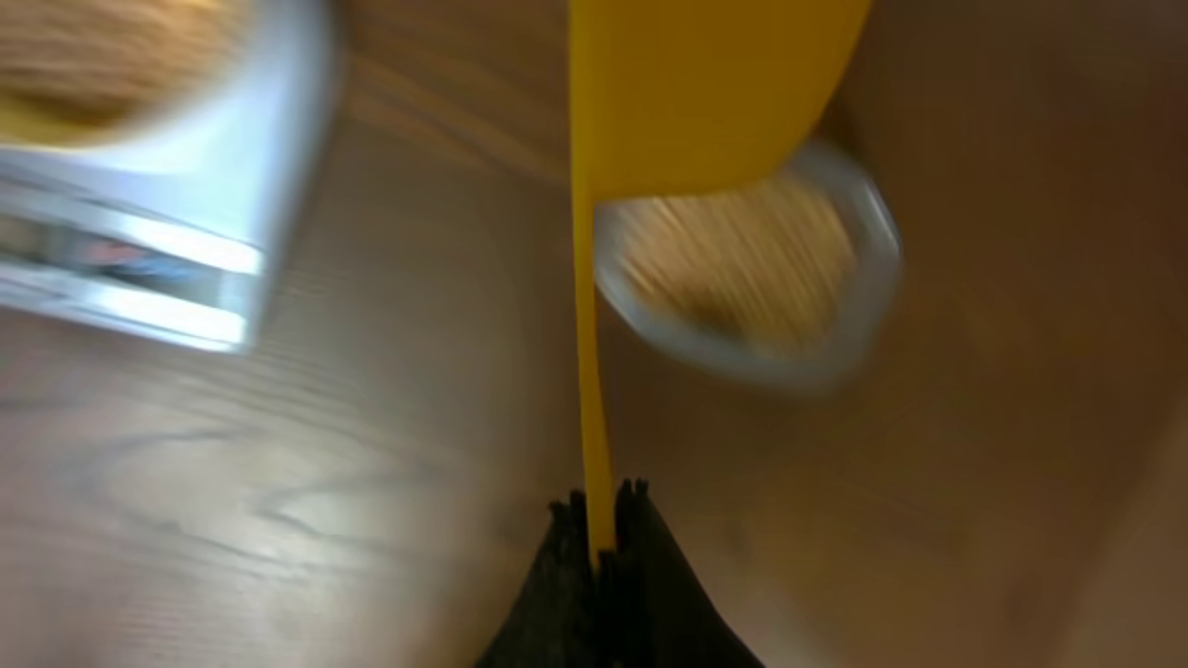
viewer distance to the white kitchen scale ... 0.287 m
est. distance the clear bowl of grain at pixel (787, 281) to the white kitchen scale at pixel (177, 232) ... 0.319 m
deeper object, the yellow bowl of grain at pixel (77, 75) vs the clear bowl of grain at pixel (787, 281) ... the clear bowl of grain
